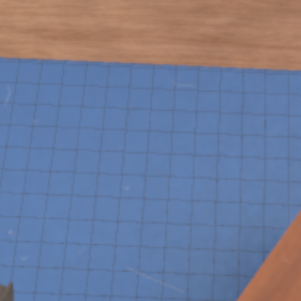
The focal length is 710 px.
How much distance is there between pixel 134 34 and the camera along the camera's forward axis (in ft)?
3.023

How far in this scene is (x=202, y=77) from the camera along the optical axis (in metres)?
0.318

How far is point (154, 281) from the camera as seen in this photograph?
11.41 inches

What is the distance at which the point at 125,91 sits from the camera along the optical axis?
1.043 feet

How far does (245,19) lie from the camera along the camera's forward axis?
0.863 m

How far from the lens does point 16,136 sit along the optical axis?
31.4 cm

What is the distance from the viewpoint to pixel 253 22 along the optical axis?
34.18 inches

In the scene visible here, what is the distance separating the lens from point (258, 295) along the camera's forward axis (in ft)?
0.789

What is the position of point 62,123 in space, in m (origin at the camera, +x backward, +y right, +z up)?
(-0.314, -0.038, 0.012)

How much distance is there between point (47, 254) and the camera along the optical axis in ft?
0.971
